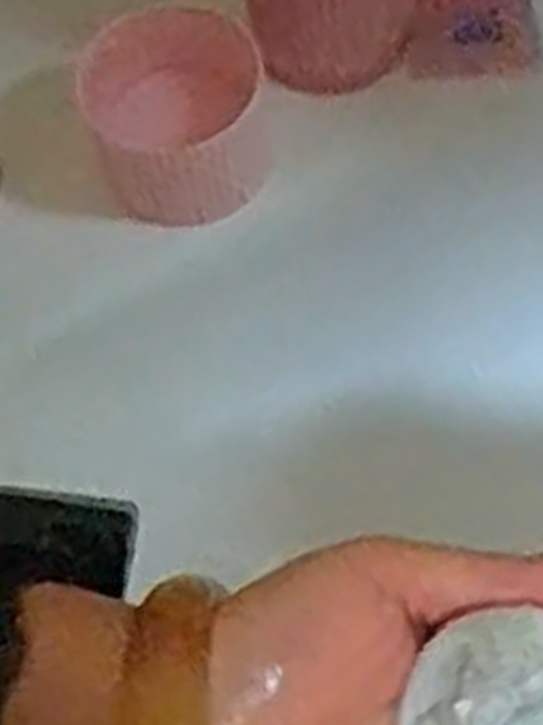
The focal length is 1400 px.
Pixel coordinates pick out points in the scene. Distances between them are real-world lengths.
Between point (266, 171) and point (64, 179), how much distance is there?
7.3 centimetres

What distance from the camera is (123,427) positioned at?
0.520 meters

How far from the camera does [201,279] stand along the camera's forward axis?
504 millimetres

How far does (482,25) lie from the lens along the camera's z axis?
518 mm

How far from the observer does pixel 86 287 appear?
49.4 cm

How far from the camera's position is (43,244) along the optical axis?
0.496 meters

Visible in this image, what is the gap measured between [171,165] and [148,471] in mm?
125

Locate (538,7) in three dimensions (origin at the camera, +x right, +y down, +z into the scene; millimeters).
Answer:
(101, -134, 519)

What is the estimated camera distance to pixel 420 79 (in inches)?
20.13

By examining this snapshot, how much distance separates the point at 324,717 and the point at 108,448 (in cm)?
19.7

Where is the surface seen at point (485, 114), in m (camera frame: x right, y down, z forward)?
(0.080, -0.092, 0.513)

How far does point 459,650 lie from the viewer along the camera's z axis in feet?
1.105

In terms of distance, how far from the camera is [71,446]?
517 millimetres

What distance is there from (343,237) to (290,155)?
0.133ft

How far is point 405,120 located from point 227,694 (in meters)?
0.243

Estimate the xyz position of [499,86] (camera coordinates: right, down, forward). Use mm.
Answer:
(85, -103, 515)

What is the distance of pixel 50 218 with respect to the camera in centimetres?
49.8

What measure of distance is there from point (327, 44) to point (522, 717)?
0.252 metres
